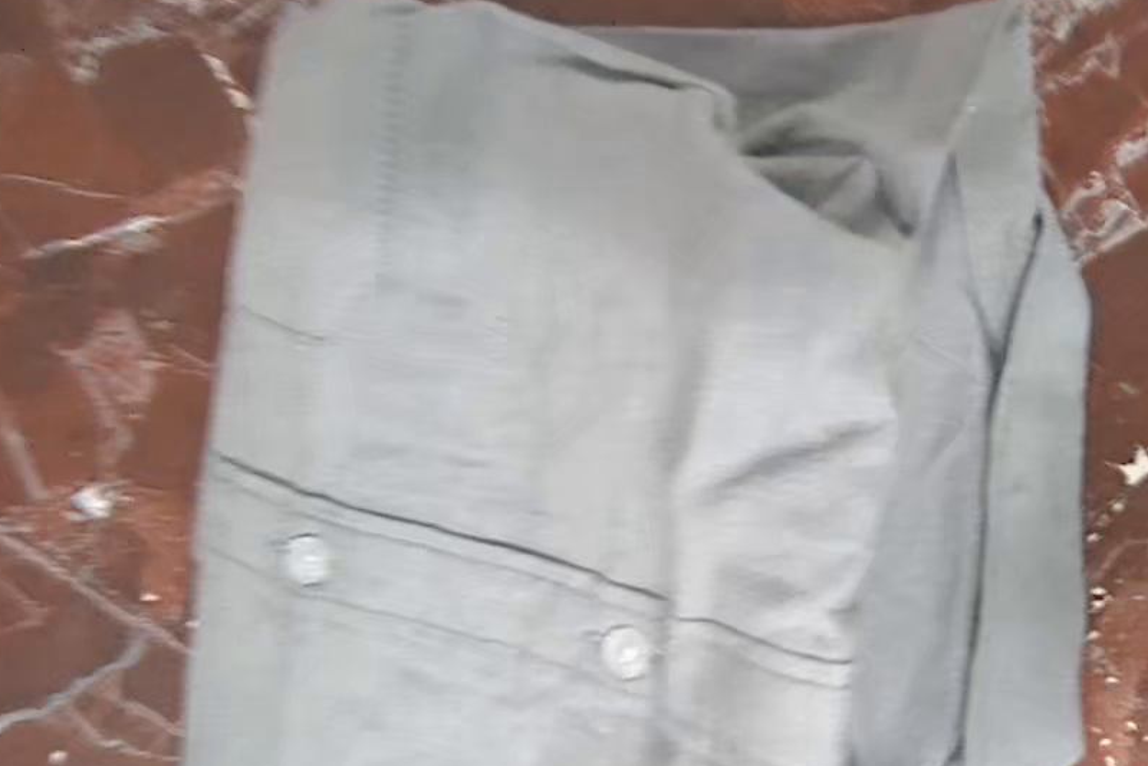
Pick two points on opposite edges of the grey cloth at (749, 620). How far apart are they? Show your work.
Physical size ≈ 26.1 cm
Opposite edges: (200, 592), (1081, 638)
Size in pixels = √((1081 - 200)² + (638 - 592)²) = 882 px
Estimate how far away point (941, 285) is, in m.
0.262
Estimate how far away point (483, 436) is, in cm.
25.1
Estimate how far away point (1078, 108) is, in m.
0.296
